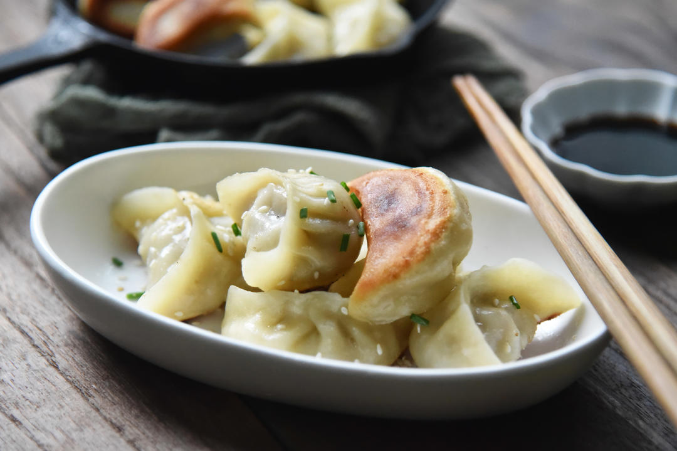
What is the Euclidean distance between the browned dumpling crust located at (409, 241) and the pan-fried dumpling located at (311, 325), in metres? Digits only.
0.053
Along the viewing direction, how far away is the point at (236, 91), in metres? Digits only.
0.622
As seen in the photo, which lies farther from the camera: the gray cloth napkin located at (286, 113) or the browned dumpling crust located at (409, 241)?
gray cloth napkin
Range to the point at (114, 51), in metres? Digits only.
0.614
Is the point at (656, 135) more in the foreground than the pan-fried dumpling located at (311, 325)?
no
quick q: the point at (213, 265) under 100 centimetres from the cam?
yes
